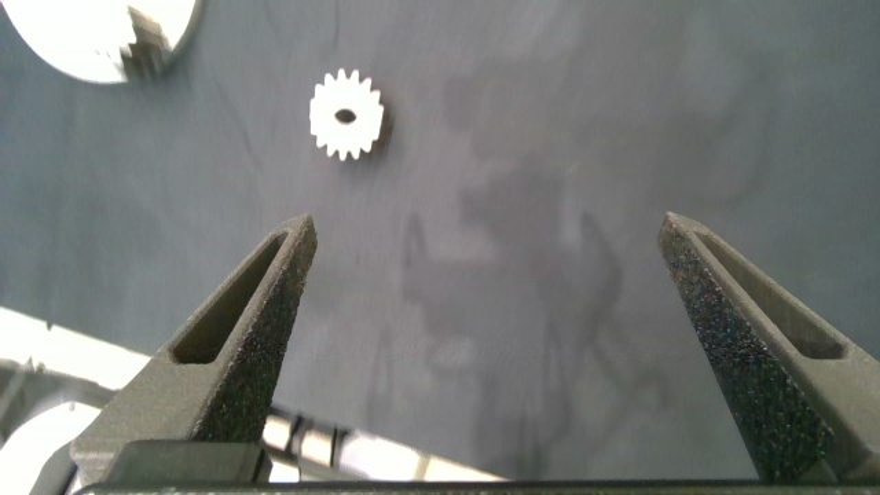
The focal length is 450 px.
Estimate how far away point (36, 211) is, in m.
0.316
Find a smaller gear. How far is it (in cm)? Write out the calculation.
Location: (347, 110)
Endpoints: (346, 77), (346, 156)
Apparent size = 156 - 77 = 79 px
True size ~ 4.4 cm
Distance = focal length * true size / apparent size = 450 * 4.4 / 79 = 25.1 cm
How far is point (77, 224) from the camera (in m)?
0.313
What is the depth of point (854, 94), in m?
0.238
